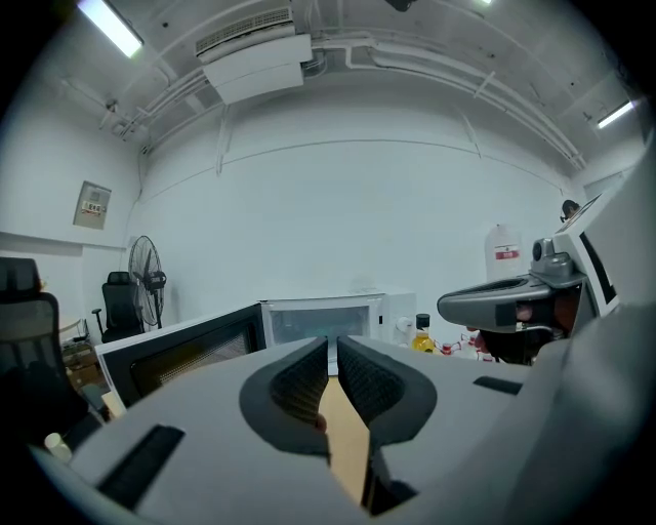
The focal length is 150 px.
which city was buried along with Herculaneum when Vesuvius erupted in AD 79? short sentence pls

Pompeii was buried in that eruption.

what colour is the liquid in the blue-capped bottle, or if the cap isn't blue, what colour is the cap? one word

Black

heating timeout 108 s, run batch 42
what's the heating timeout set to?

108 s

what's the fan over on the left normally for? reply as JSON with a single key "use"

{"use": "moving air to cool people or a room"}

Does the microwave @ column 323, row 321 appear deeper in the image than the spot at column 212, row 337? Write 1 for yes and 0 for no.

1

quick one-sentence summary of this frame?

A wide-angle gripper view of a white-walled room with an open microwave, office chairs on the left, and bottles and another robot gripper on the right.

